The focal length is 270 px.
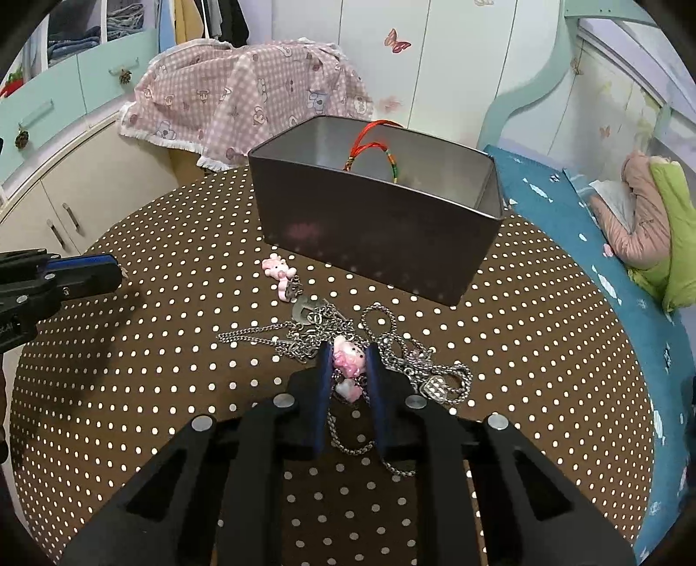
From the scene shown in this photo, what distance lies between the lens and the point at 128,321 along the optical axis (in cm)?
13.5

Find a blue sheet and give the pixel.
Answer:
(566, 244)

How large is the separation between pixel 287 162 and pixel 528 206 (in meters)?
0.973

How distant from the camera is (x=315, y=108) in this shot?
2.760 feet

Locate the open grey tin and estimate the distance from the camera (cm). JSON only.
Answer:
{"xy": [379, 235], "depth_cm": 14.1}

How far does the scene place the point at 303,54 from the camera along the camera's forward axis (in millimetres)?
649

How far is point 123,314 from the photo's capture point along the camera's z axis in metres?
0.138

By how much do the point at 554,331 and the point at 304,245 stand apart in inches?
7.28

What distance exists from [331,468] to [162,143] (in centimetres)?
100.0

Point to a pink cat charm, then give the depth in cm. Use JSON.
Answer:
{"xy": [348, 359], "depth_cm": 12.3}

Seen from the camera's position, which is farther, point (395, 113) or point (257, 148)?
point (395, 113)

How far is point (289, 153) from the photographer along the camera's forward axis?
173 millimetres

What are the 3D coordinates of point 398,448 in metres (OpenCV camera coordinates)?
(0.014, 0.047, 0.065)

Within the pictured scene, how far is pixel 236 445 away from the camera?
6.2cm

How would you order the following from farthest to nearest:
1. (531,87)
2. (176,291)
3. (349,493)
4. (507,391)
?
(531,87)
(176,291)
(507,391)
(349,493)

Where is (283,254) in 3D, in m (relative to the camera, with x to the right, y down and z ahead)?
(-0.044, -0.020, 0.179)

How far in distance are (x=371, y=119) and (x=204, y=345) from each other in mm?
1133

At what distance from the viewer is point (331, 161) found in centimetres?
21.7

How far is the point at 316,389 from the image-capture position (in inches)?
3.31

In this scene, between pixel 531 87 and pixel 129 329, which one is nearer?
pixel 129 329

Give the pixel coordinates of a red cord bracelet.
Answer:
(370, 144)
